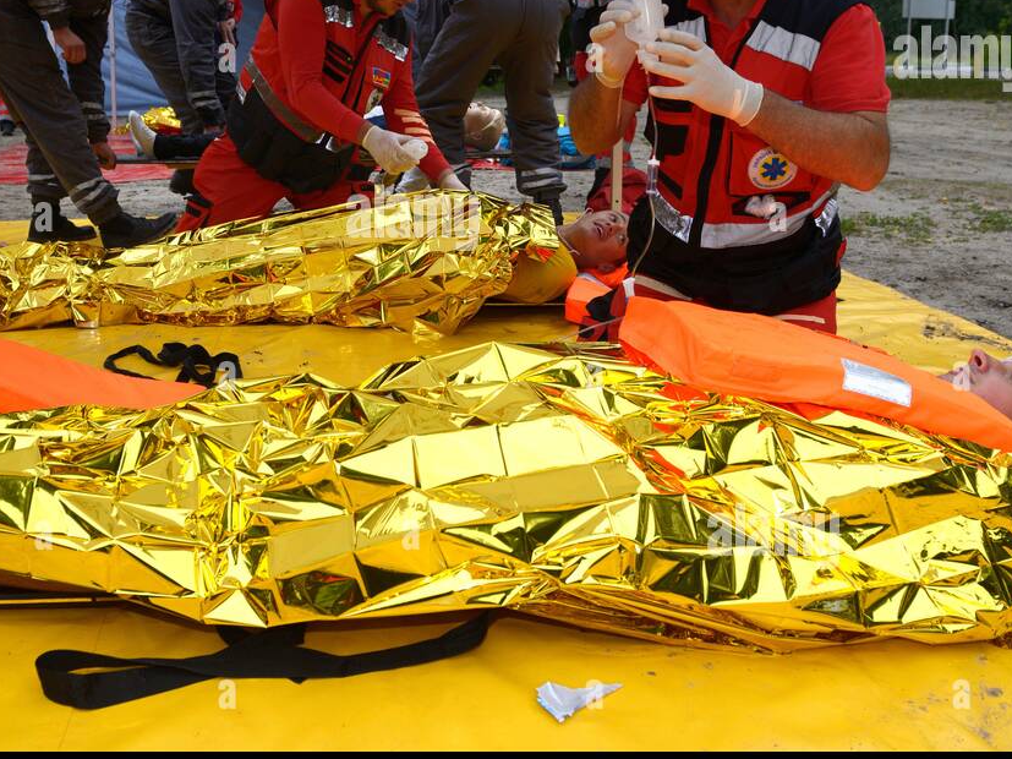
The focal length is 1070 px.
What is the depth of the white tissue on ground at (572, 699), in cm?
162.9
